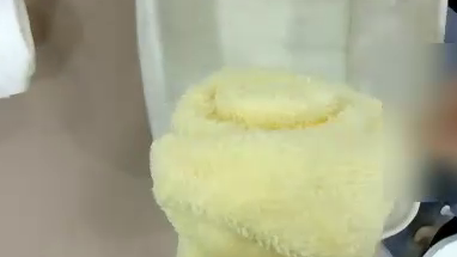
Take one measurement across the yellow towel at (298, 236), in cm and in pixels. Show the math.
True size ≈ 5.7 cm
Endpoints: (180, 241), (380, 233)
Apparent size = sqrt((380 - 180)^2 + (241 - 233)^2) = 200 px
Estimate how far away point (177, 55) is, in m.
0.375
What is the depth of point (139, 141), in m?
0.402
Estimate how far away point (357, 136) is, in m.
0.111
